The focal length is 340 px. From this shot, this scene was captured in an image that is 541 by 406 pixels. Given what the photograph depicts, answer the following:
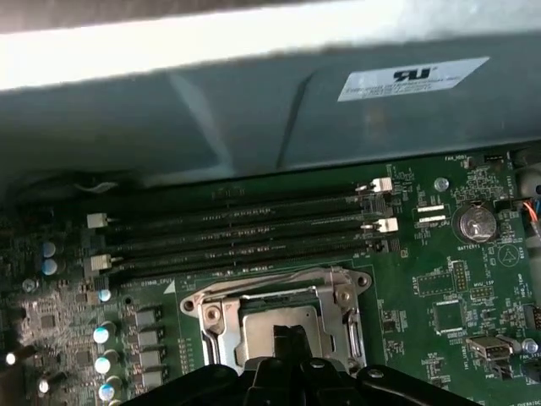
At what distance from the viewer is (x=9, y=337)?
17.4 cm

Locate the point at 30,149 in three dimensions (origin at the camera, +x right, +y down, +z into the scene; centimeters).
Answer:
(-7.4, -1.8, 10.2)

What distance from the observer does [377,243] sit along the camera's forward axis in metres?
0.170

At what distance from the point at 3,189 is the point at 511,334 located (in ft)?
0.858

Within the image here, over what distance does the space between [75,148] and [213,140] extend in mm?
44

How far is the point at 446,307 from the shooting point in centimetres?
18.2

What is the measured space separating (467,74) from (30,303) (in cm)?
21.6

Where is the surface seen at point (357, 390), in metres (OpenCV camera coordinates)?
(0.025, 0.052, 0.094)

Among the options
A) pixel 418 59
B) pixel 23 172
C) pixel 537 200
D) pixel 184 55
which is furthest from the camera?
pixel 537 200

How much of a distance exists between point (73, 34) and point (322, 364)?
11.3 cm

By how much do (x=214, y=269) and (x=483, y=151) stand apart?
164mm

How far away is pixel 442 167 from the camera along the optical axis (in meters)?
0.187

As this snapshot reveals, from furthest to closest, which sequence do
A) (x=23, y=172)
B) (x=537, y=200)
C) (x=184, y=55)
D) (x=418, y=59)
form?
(x=537, y=200) > (x=23, y=172) > (x=418, y=59) > (x=184, y=55)

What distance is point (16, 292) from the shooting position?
0.575ft

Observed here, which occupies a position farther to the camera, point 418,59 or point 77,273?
point 77,273

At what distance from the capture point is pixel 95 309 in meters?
0.176

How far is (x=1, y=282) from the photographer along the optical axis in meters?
0.175

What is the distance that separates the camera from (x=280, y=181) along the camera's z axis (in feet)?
0.600

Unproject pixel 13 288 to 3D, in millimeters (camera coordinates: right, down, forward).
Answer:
(-136, 44, 175)

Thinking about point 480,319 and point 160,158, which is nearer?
point 160,158

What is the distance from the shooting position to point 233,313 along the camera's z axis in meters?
0.171

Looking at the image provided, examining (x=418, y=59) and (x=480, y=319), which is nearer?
(x=418, y=59)

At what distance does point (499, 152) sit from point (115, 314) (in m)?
0.230
